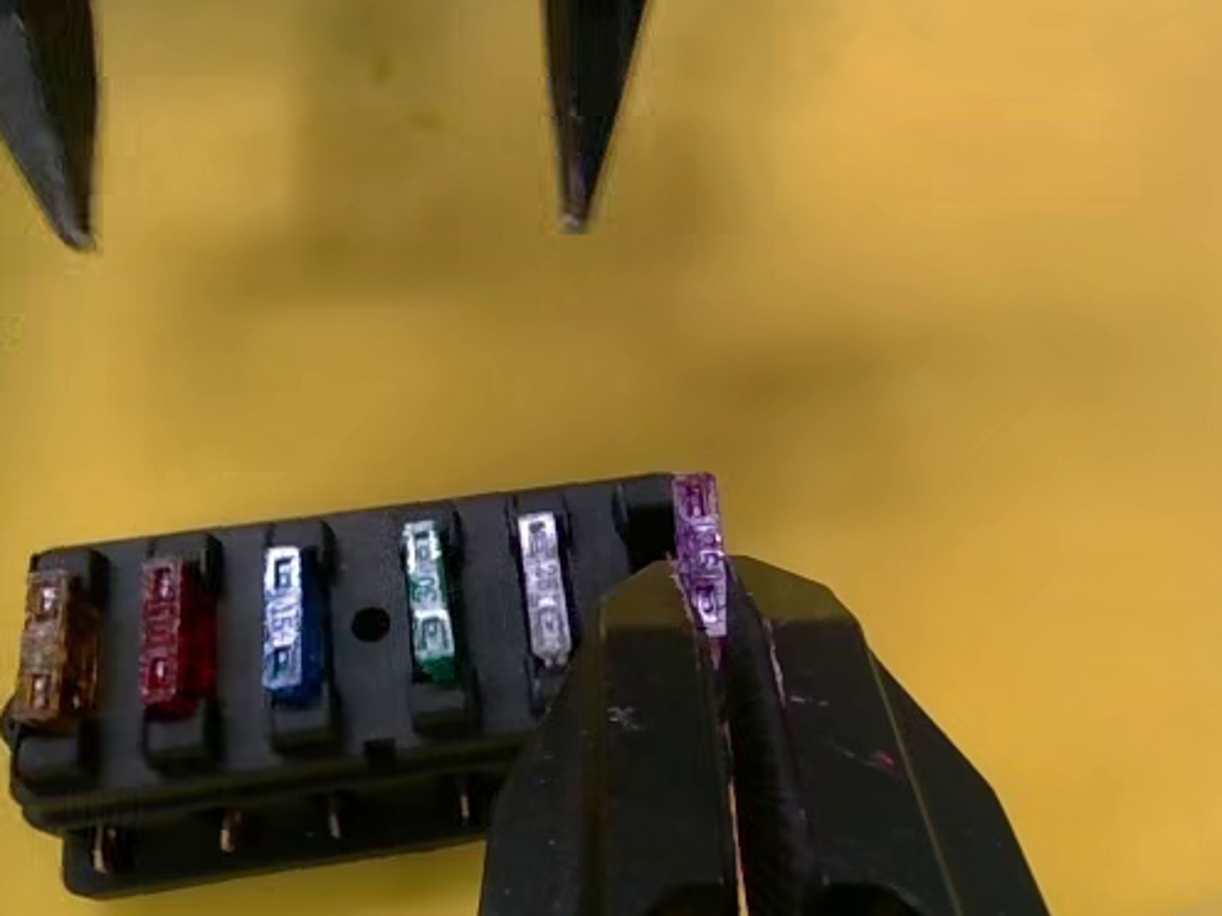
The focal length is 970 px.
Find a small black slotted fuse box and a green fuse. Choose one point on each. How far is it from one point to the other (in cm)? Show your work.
Small black slotted fuse box: pixel (257, 697), depth ~ 11.9 cm
Green fuse: pixel (433, 635), depth ~ 11.7 cm
Difference in the image plane ~ 2.4 cm
Depth difference = 11.9 - 11.7 = 0.2 cm
Distance = sqrt(difference in the image plane**2 + depth difference**2) = sqrt(2.4**2 + 0.2**2) = 2.4 cm
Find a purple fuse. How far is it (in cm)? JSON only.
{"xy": [697, 509], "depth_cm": 11.3}
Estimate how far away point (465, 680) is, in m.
0.12
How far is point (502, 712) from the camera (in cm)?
11.8
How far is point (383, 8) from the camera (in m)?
0.20
